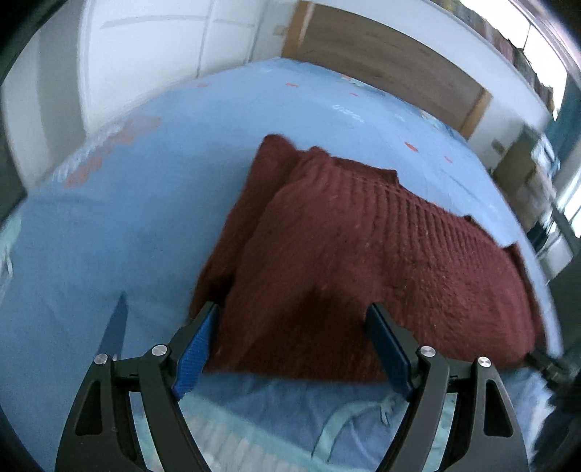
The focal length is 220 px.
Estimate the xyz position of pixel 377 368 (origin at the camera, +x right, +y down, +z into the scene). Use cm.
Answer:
(4.5, 6.9, 10.1)

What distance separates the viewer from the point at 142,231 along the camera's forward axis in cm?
16.2

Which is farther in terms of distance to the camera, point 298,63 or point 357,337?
point 298,63

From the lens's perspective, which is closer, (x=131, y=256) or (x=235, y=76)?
(x=131, y=256)

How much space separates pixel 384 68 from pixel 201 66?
1.124m

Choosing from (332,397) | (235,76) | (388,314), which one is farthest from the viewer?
(235,76)

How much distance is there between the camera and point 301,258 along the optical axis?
128 millimetres

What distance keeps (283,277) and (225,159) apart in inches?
7.54

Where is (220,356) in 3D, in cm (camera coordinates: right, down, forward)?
(-3.6, 5.6, 9.4)

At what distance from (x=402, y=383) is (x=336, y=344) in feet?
0.165

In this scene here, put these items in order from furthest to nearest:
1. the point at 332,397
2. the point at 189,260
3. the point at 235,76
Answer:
the point at 235,76
the point at 189,260
the point at 332,397

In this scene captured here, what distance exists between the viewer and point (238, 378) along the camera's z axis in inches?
4.73

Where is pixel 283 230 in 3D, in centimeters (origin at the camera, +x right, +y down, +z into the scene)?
(-0.7, -0.7, 14.0)

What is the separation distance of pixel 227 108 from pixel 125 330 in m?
0.397

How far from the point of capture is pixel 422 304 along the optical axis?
12.9cm

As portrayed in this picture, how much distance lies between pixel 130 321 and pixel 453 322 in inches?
9.02

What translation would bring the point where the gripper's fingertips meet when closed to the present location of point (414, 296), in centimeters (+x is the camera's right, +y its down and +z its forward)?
(8.1, 0.2, 0.1)

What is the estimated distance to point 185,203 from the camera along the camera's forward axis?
0.629 feet

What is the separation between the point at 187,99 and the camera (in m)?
0.357

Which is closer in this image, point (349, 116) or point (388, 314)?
point (388, 314)

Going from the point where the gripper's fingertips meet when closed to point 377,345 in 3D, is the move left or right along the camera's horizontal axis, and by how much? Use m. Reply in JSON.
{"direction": "right", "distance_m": 0.039}

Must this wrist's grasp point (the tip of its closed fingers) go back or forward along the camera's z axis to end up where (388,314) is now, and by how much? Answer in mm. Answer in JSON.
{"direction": "back", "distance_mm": 34}

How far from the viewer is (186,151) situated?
9.52 inches

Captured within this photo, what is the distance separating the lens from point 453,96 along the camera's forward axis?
0.995 m

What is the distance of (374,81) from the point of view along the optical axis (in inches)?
44.72

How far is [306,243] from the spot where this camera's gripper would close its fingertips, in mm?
35

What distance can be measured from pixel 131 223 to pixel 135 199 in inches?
1.29
